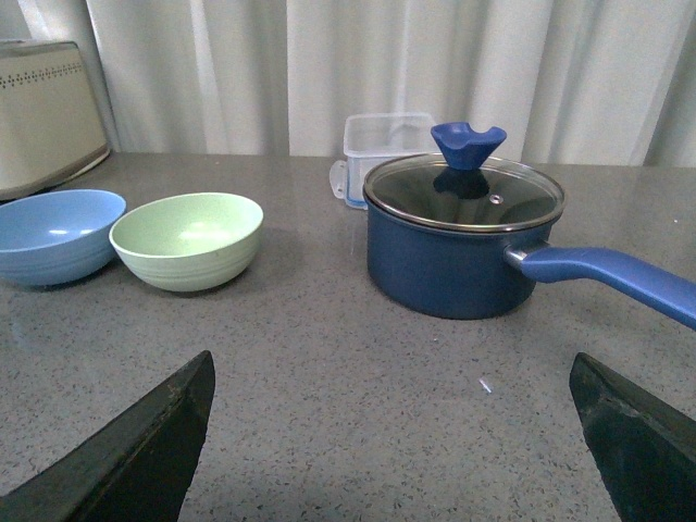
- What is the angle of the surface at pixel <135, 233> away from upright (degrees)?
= 28
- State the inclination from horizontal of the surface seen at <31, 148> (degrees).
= 90
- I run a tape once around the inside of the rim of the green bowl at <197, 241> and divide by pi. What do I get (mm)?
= 128
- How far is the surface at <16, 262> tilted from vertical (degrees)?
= 15
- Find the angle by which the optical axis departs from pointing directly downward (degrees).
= 60
